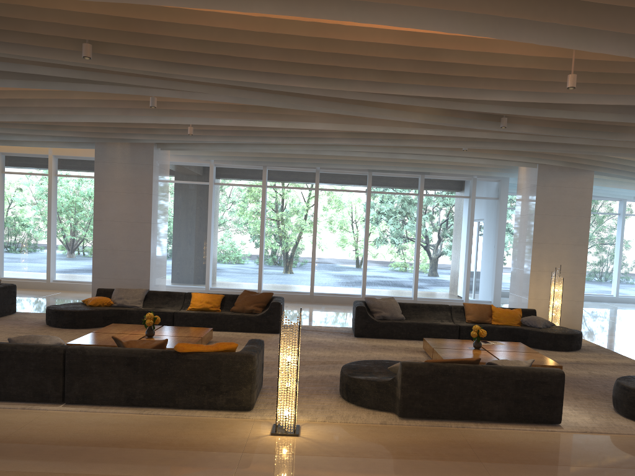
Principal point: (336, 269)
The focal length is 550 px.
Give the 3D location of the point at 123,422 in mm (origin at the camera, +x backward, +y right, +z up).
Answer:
(-5113, -1979, -1420)

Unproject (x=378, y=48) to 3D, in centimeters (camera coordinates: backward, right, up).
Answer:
(-583, 45, 235)

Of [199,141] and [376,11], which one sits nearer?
[376,11]

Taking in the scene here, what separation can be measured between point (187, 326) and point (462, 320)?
5.07 meters

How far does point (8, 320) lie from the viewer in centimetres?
975

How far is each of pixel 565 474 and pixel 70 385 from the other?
4.63 meters

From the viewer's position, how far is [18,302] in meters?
12.0

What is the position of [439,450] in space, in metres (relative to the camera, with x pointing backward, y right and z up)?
(-4.82, 0.91, -1.59)

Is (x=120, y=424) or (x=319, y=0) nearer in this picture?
(x=319, y=0)

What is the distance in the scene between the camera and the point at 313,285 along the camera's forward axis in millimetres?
14528

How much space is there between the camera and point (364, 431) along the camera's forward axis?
5.19 metres

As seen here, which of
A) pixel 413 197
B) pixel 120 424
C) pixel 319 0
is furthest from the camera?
pixel 413 197

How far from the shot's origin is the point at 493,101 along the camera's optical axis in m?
6.99

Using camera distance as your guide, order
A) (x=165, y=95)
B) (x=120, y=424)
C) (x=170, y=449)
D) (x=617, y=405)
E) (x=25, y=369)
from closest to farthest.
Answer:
(x=170, y=449), (x=120, y=424), (x=25, y=369), (x=617, y=405), (x=165, y=95)

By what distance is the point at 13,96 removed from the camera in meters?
8.82

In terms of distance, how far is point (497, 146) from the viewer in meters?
9.62

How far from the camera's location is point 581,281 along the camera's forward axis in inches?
481

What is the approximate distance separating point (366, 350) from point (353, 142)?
381 cm

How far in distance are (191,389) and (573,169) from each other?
9.93 m

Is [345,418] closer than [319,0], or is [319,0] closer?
[319,0]

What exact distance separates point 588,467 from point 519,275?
858 centimetres

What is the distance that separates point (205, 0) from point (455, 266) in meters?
11.6

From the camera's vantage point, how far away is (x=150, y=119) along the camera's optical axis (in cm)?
901
